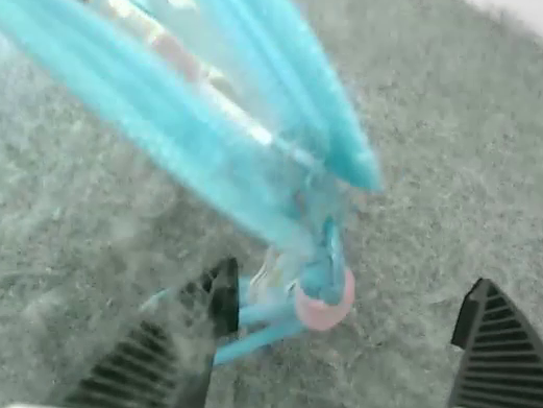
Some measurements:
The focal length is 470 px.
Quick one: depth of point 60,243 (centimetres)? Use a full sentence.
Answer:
Point 60,243 has a depth from the camera of 23.1cm.
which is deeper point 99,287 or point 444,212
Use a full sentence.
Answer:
Between point 99,287 and point 444,212, the more distant from the lens is point 444,212.
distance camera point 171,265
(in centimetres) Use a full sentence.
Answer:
From the lens, point 171,265 is about 23.2cm away.
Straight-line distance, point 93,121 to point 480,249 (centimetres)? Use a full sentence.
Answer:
The Euclidean distance from point 93,121 to point 480,249 measures 22.8cm.
